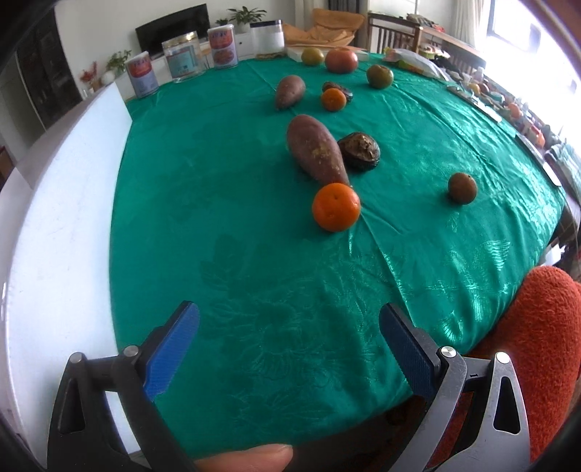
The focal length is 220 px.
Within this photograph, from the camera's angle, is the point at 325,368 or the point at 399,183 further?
the point at 399,183

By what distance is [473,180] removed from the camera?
0.151 meters

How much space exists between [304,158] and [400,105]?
0.241 metres

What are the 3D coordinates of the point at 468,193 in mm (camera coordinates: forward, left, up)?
(154, -167, 43)

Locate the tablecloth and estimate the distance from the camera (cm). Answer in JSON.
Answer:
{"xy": [225, 203], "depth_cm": 17.7}

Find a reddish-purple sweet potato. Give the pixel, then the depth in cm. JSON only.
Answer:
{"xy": [314, 151], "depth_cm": 16.3}

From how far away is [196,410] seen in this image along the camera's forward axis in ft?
0.324

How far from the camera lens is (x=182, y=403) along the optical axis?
10.0 centimetres

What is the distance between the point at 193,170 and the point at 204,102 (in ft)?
0.611

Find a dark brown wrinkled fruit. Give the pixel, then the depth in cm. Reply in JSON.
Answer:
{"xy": [360, 150], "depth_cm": 17.4}

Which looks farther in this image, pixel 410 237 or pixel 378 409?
pixel 410 237

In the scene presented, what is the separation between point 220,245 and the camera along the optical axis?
157mm

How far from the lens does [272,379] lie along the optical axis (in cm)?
11.0

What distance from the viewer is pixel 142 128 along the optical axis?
279 millimetres

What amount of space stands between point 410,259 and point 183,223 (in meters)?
0.177

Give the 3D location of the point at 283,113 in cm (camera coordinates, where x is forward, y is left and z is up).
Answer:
(25.2, 0.6, 16.0)

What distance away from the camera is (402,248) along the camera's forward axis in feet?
0.483

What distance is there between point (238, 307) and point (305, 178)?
119 millimetres

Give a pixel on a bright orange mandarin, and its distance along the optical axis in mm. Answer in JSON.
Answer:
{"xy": [336, 207], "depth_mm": 142}

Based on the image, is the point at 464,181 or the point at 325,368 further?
the point at 464,181

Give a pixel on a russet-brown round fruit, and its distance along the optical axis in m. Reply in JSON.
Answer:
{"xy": [462, 188], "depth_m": 0.155}

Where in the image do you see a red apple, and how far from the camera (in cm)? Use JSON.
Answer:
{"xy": [340, 60], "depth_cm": 31.8}

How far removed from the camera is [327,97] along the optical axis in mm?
237
